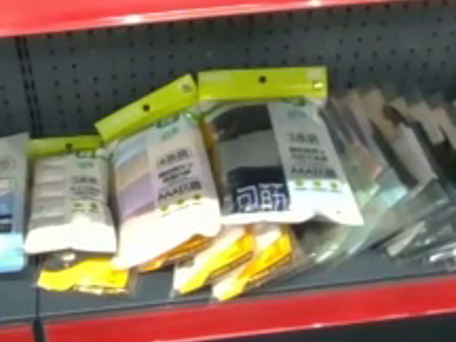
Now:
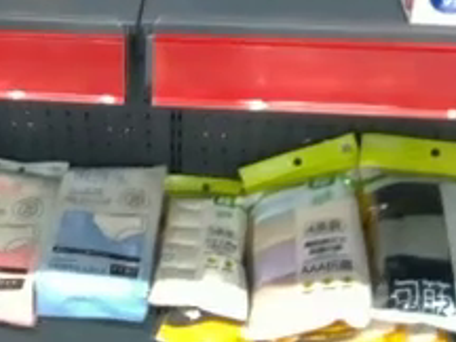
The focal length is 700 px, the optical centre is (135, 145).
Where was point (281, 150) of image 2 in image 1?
[130, 100]
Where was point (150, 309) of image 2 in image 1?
[28, 258]
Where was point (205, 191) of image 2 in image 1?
[68, 149]
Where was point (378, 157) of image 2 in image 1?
[214, 91]
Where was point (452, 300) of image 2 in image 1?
[286, 197]
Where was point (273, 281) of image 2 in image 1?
[135, 212]
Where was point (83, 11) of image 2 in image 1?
out of view
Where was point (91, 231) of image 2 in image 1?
out of view
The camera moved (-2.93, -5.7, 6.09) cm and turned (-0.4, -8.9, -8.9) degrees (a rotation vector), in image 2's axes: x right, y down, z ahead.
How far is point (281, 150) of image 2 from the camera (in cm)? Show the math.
Same point in image 1: (130, 100)
Lens distortion: small
Without the rotation = (130, 100) rotated by (0.4, 8.9, 8.9) degrees = (247, 103)
Parallax in y = 103 - 150 = -47 px
Pixels from centre = 103 - 145 = -42 px
Depth = (focal length × move down - pixels from centre × move ahead) / parallax = (700 × (-5.7) - (-42) × 6.09) / (-47) = (-3990 - (-255.78)) / (-47) = -3734.22 / (-47) = 79.5 cm
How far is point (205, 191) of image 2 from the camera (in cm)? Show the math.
Same point in image 1: (68, 149)
Lens distortion: small
Without the rotation = (68, 149) rotated by (0.4, 8.9, 8.9) degrees = (177, 142)
Parallax in y = 142 - 191 = -49 px
Pixels from centre = 142 - 145 = -3 px
Depth = (focal length × move down - pixels from centre × move ahead) / parallax = (700 × (-5.7) - (-3) × 6.09) / (-49) = (-3990 - (-18.27)) / (-49) = -3971.73 / (-49) = 81.1 cm
